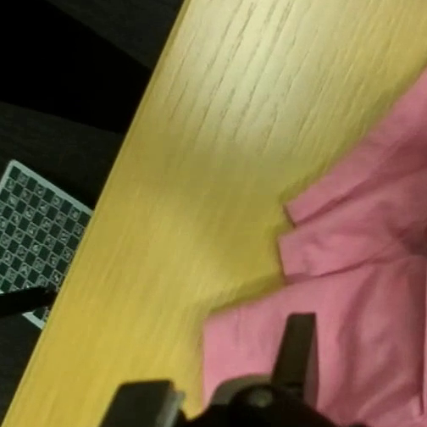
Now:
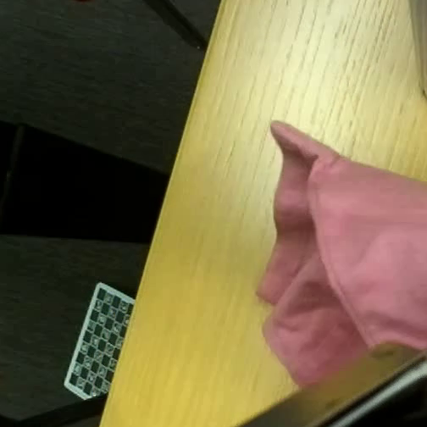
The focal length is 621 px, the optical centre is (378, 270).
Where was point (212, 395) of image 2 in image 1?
[184, 308]
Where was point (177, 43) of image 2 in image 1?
out of view
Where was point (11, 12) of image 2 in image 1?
out of view
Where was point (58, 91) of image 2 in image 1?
out of view
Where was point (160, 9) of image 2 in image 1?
out of view
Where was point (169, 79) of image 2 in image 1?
out of view
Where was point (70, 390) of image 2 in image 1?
out of view
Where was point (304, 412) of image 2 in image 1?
on the gripper
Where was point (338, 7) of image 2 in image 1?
out of view
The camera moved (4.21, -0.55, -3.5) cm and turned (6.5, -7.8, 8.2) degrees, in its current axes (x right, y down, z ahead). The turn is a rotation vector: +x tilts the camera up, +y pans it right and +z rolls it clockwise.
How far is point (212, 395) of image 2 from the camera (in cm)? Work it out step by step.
Same point in image 1: (184, 308)
Lens distortion: small
Corrected for the turn = (184, 308) rotated by (-6.5, 7.8, -8.2) degrees = (283, 398)
Disparity in x = 283 - 212 = 71 px
Pixels from centre = 283 - 378 = -95 px
Depth = (focal length · move right - pixels from centre · move ahead) / disparity = (621 · 4.21 - (-95) · (-3.5)) / 71 = (2614.41 - 332.5) / 71 = 2281.91 / 71 = 32.1 cm
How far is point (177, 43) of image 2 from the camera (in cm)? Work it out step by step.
Same point in image 1: out of view, so can't triangulate
Depth by eye ≈ 108.3 cm
